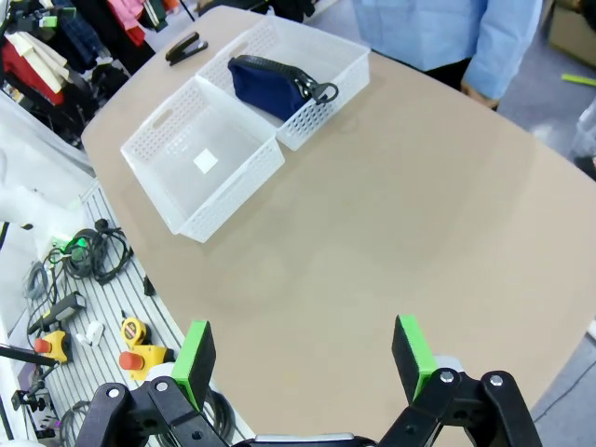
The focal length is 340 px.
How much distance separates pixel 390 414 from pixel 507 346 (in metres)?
0.16

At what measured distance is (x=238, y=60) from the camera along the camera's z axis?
55.2cm

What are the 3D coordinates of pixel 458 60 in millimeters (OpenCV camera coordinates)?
(326, -345, 574)

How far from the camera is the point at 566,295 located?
33.0cm

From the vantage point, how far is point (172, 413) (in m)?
0.09

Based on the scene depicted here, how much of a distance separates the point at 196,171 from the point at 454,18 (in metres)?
0.56

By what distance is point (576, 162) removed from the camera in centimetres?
80.5

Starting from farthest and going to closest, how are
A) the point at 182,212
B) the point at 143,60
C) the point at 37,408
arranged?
1. the point at 143,60
2. the point at 37,408
3. the point at 182,212

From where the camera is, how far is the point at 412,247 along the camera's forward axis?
1.404 ft

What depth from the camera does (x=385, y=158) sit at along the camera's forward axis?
1.611ft

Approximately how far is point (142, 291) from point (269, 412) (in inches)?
18.28

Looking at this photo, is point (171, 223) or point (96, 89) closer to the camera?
point (171, 223)

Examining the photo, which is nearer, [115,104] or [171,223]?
[171,223]

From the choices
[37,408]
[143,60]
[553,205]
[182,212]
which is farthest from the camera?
[143,60]

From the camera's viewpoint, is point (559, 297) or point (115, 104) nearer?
point (559, 297)

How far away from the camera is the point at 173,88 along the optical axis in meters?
0.76

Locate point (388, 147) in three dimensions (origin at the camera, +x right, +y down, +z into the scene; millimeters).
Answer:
(138, -126, 496)

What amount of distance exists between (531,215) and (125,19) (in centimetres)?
196.4

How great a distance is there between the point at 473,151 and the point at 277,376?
0.42 meters

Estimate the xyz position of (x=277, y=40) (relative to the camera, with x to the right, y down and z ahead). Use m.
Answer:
(-0.047, -0.419, 0.670)

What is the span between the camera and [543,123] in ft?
4.31

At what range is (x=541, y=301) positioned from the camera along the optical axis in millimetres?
342

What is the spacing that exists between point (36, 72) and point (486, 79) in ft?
6.59
